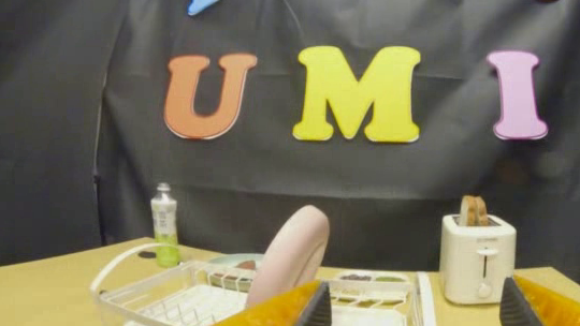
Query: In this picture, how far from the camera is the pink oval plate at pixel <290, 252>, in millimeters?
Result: 347 mm
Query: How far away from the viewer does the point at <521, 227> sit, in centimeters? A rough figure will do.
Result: 77 cm
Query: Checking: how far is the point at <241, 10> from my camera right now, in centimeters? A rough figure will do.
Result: 102 cm
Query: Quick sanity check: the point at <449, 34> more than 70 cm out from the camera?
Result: yes
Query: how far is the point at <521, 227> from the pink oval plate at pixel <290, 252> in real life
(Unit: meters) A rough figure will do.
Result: 0.76 m
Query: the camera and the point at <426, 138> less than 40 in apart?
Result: yes
